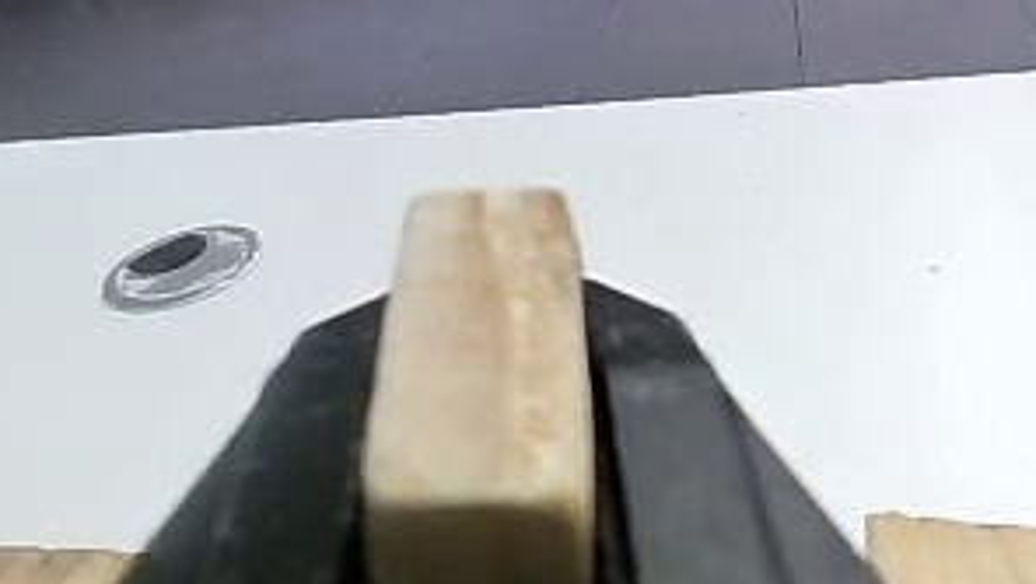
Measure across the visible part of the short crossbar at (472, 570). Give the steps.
Physical size ≈ 1.3 cm
Endpoints: (369, 570), (593, 570)
Apparent size = 593 − 369 = 224 px
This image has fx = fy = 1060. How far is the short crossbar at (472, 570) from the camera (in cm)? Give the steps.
Distance = focal length × physical size ÷ apparent size = 1060 × 1.3 ÷ 224 = 6.2 cm
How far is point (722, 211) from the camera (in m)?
0.30
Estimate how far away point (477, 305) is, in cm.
7.5
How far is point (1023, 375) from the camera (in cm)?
22.1
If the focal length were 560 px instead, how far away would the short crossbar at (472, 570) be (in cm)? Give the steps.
Distance = focal length × physical size ÷ apparent size = 560 × 1.3 ÷ 224 = 3.2 cm
